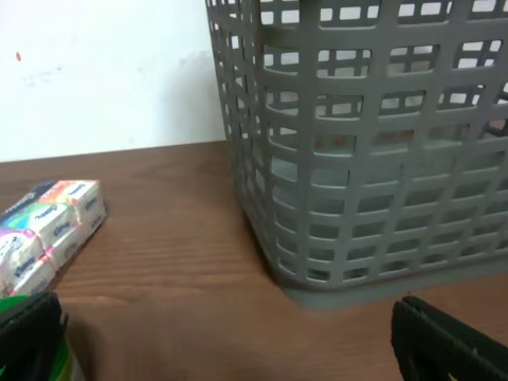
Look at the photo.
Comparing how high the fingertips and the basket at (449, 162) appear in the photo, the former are lower.
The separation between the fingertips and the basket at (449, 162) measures 0.189 meters.
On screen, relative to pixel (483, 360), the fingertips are higher.
